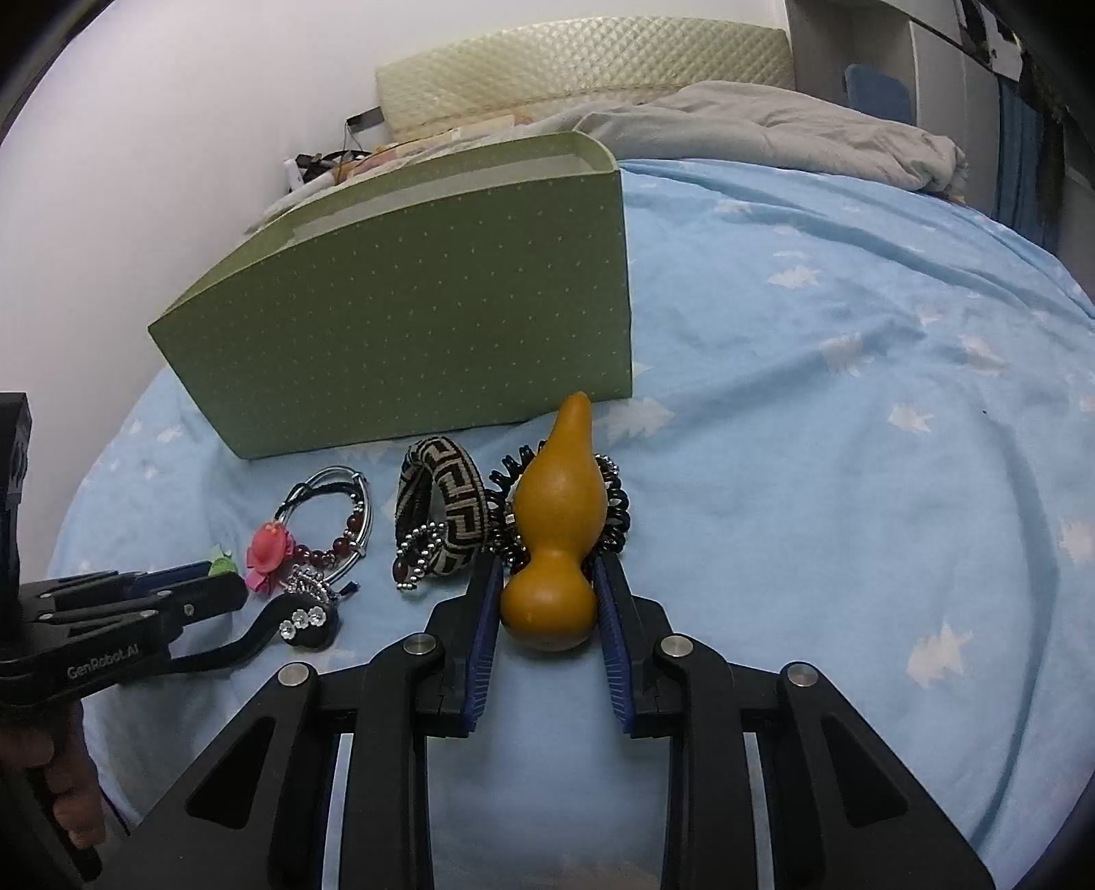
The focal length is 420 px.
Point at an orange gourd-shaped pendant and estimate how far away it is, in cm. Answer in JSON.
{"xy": [560, 502], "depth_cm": 11.9}
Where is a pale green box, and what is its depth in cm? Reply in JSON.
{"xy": [450, 291], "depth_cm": 14.7}
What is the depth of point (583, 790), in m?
0.09
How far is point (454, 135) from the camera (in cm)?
110.9
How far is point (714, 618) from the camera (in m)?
0.12
